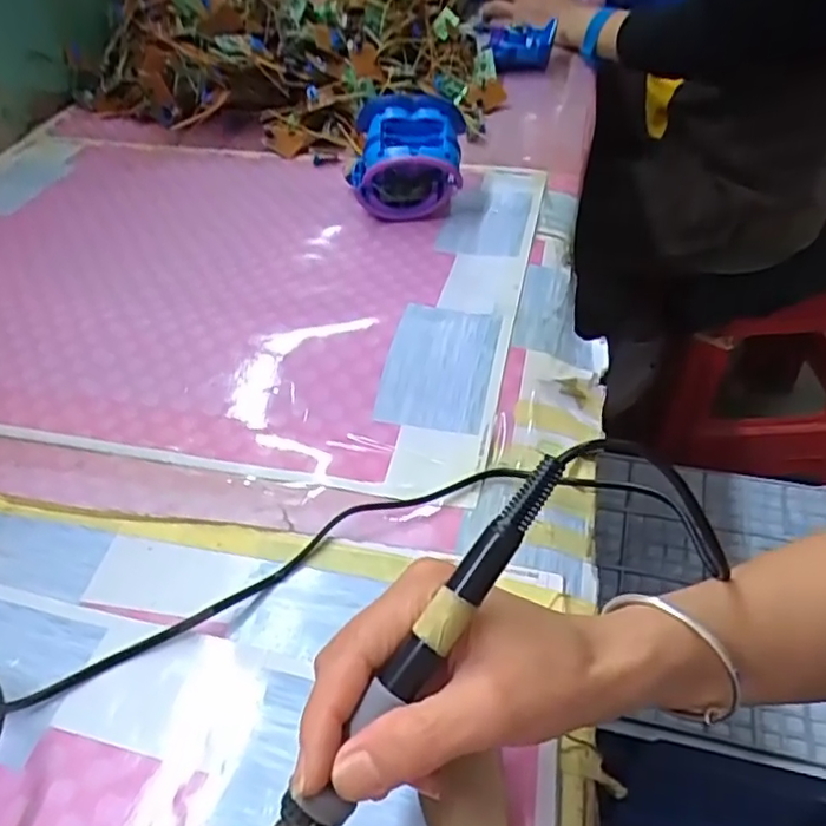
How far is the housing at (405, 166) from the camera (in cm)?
60.6
